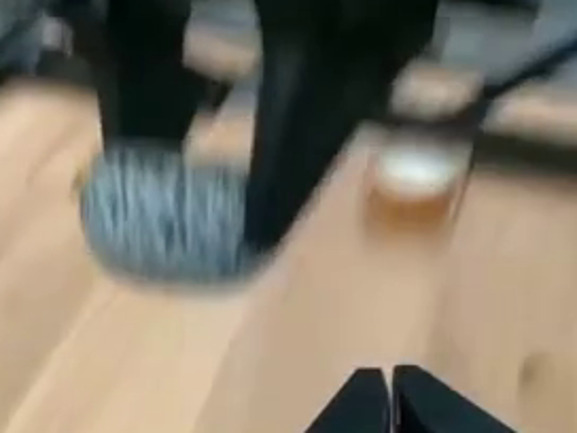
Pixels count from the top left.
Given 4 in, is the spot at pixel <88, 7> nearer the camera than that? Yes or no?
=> No.
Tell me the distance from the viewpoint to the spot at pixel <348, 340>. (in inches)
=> Approximately 15.3 in.
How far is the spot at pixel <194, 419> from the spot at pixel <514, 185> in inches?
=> Approximately 19.9 in.
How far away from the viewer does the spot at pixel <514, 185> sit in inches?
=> Approximately 29.1 in.
